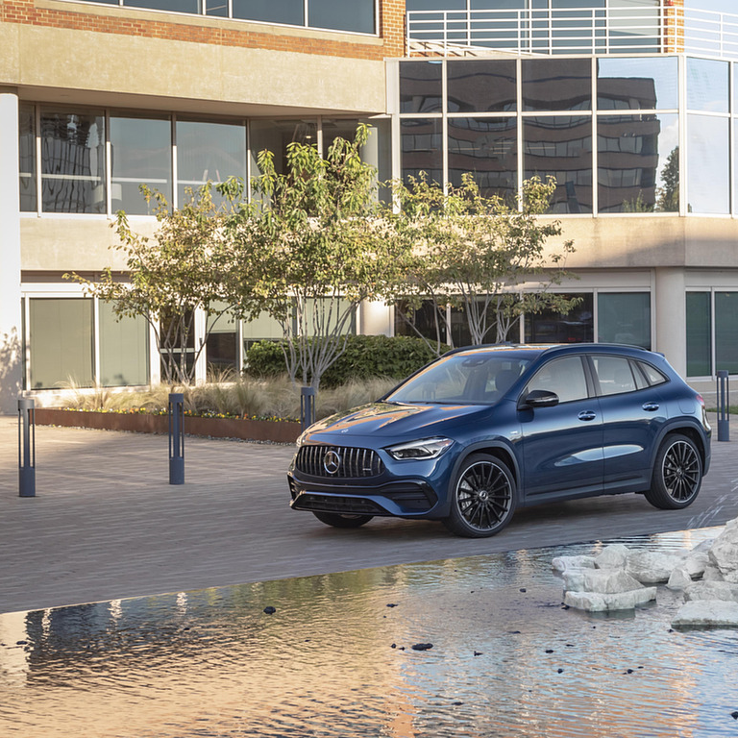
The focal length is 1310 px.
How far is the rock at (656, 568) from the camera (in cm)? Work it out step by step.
Endpoints: (625, 560), (681, 562)
Real size ≈ 38.1 cm
Size in the image = √((681 − 625)² + (562 − 560)²) = 56 px
Distance = focal length × real size / size in the image = 1310 × 38.1 / 56 = 891.3 cm
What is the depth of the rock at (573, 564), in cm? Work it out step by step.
Endpoints: (551, 566), (594, 559)
Real size ≈ 30.6 cm
Size in the image = √((594 − 551)² + (566 − 559)²) = 44 px
Distance = focal length × real size / size in the image = 1310 × 30.6 / 44 = 911.0 cm
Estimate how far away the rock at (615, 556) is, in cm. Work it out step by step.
Endpoints: (595, 555), (629, 555)
Real size ≈ 22.7 cm
Size in the image = 629 − 595 = 34 px
Distance = focal length × real size / size in the image = 1310 × 22.7 / 34 = 874.6 cm
